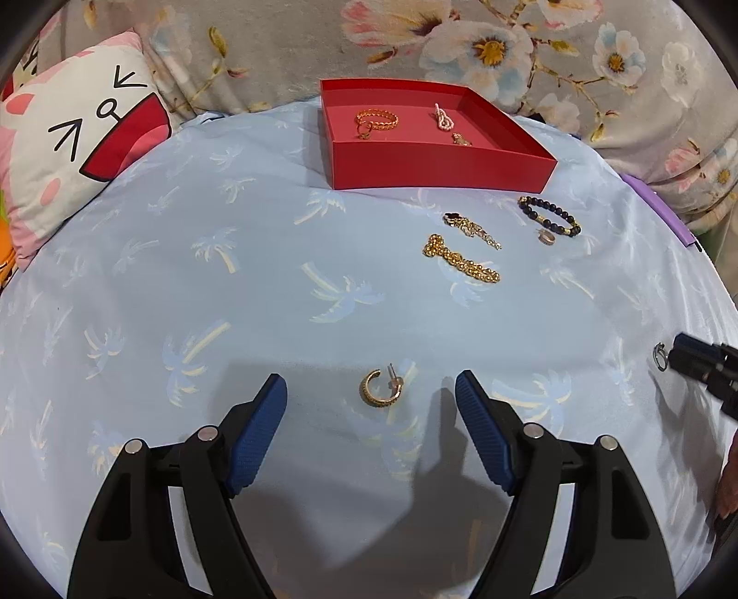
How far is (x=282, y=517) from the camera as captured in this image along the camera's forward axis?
8.6 cm

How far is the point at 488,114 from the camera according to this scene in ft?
1.08

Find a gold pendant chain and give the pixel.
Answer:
(472, 228)

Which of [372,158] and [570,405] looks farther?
[372,158]

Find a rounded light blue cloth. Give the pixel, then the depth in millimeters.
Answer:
[231,277], 164 millimeters

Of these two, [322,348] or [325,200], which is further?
[325,200]

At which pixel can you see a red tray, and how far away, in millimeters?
(437,164), 229 millimeters

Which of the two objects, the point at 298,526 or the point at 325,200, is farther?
the point at 325,200

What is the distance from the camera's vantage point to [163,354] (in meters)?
0.13

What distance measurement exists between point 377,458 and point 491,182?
267mm

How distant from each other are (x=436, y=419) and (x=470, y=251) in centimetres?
12.4

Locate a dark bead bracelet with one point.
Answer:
(548,215)

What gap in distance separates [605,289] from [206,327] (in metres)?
0.30

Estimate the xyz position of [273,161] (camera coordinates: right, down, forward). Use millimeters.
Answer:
(-104, -150, 270)

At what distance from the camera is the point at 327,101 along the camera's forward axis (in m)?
0.35

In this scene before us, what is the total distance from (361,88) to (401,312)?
37.9cm

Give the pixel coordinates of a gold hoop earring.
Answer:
(380, 390)

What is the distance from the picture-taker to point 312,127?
323 mm

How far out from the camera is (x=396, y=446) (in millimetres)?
110

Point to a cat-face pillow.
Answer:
(79, 152)

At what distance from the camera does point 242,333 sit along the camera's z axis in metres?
0.14

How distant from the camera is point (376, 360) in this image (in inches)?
5.33

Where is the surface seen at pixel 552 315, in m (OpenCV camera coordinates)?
(0.121, 0.011, 0.160)
